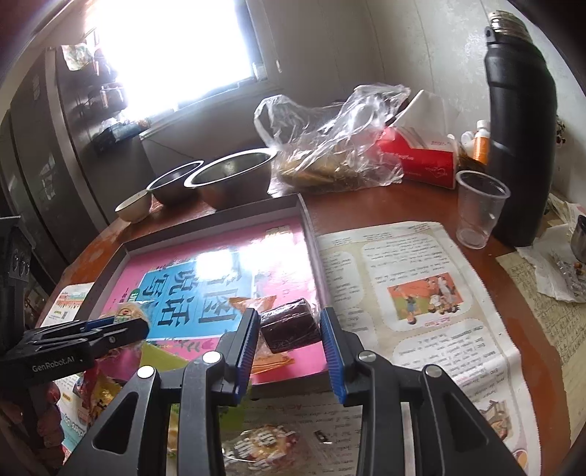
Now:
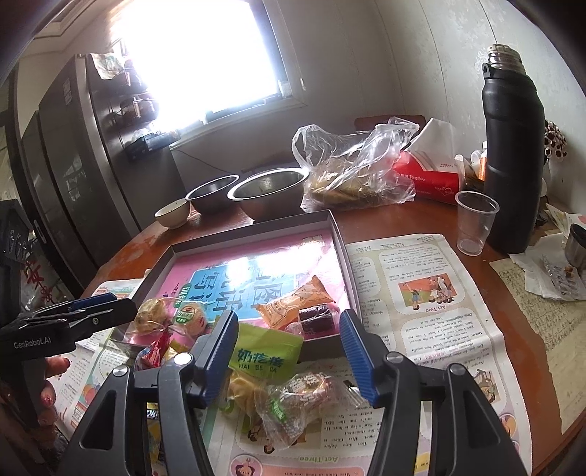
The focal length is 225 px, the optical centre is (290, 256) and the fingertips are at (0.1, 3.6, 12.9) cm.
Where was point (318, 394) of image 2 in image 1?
[275, 460]
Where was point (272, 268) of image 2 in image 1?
[227, 269]
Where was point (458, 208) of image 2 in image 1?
[459, 190]
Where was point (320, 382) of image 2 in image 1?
[278, 443]
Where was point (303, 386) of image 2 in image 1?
[254, 449]
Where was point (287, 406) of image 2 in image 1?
[233, 474]
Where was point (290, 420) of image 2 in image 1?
out of view
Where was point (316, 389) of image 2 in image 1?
[273, 453]
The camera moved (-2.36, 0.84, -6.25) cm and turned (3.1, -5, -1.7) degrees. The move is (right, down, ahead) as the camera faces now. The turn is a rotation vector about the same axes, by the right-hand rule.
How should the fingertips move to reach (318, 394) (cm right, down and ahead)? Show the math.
Match in image 1: (275, 460)
Lens distortion: too large to triangulate
Estimated depth ≈ 13.6 cm
Right of the camera ≈ 2.0 cm
Down from the camera ≈ 9.8 cm
From the fingertips = (right, down, depth) - fingertips = (2.0, 9.8, 13.6) - (0.1, 3.6, 12.9) = (1.9, 6.2, 0.7) cm
Between the fingers? no
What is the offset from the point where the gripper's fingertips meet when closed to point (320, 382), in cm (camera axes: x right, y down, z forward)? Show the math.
Match in image 1: (278, 443)
Lens distortion: too large to triangulate
Estimated depth ≈ 14.4 cm
Right of the camera ≈ 2.2 cm
Down from the camera ≈ 9.2 cm
From the fingertips = (right, down, depth) - fingertips = (2.2, 9.2, 14.4) - (0.1, 3.6, 12.9) = (2.1, 5.6, 1.5) cm
Between the fingers? no
